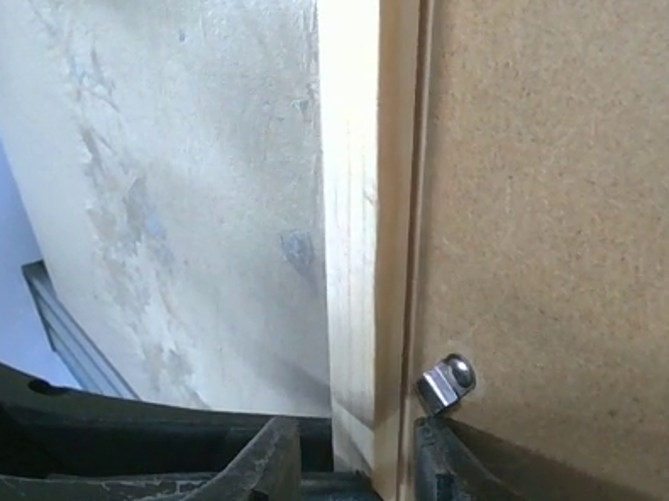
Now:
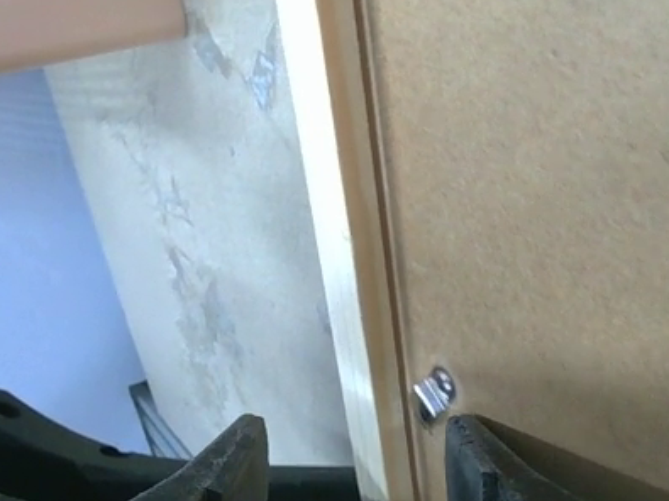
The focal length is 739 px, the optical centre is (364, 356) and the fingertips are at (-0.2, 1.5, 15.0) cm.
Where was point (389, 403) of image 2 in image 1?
[388, 376]
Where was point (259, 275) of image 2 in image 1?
[206, 184]
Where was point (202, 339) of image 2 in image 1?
[121, 236]
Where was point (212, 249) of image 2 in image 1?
[143, 142]
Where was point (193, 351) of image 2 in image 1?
[108, 246]
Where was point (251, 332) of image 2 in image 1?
[188, 243]
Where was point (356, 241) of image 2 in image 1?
[382, 205]
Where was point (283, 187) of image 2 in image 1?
[251, 91]
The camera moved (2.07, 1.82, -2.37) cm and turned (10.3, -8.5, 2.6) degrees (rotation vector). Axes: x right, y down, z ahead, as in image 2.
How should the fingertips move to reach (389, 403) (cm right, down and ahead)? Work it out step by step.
Match in image 1: (388, 376)
Lens distortion: small
Without the rotation = (388, 376) rotated by (-10.3, 8.5, -2.6) degrees = (505, 509)
Shift in x = 505 − 389 = 116 px
Pixels from centre = 505 − 364 = 141 px
Depth = (focal length × move right − pixels from centre × move ahead) / shift = (739 × 2.07 − 141 × (-2.37)) / 116 = (1529.73 − (-334.17)) / 116 = 1863.9 / 116 = 16.1 cm
Right of the camera = (x − centre x) × depth / focal length = (389 − 364) × 16.1 / 739 = 0.5 cm
Down from the camera = (y − centre y) × depth / focal length = (403 − 356) × 16.1 / 739 = 1.0 cm
From the fingertips = (right, down, depth) − fingertips = (0.5, 1.0, 16.1) − (-0.2, 1.5, 15.0) = (0.7, -0.5, 1.1) cm
Would closing now pinch that exact spot? maybe
